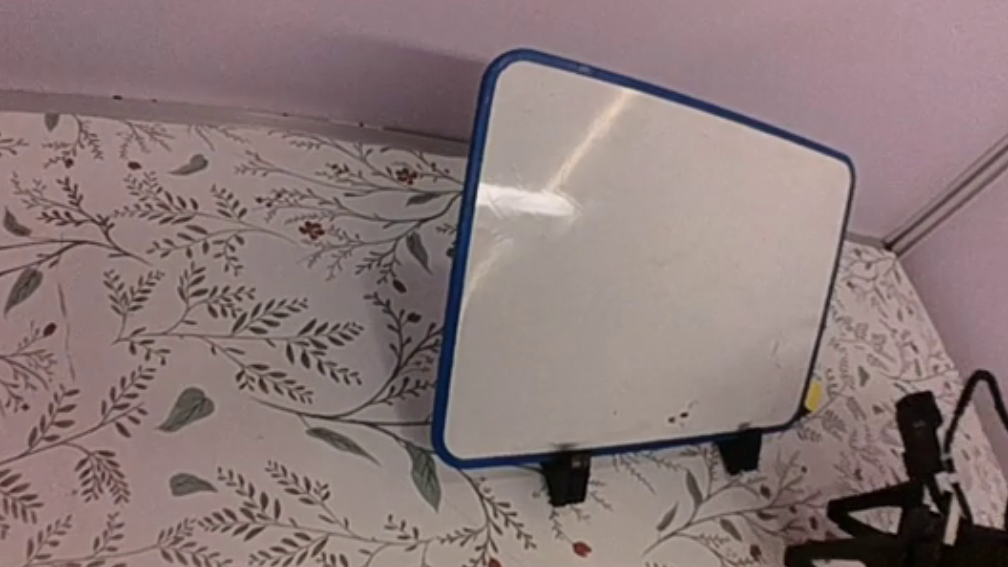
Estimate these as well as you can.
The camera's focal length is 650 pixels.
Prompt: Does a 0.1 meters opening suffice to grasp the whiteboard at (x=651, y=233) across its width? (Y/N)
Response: N

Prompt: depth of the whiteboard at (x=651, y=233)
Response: 13.8 inches

